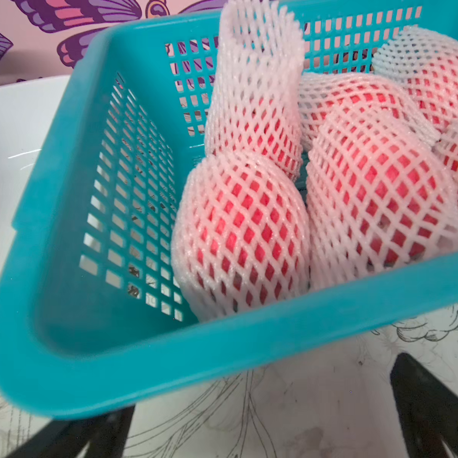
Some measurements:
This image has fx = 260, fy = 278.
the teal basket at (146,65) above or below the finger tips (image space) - above
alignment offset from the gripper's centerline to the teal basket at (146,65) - 10.5cm left and 10.3cm up
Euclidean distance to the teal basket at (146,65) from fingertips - 24.4cm
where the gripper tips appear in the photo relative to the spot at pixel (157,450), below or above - above
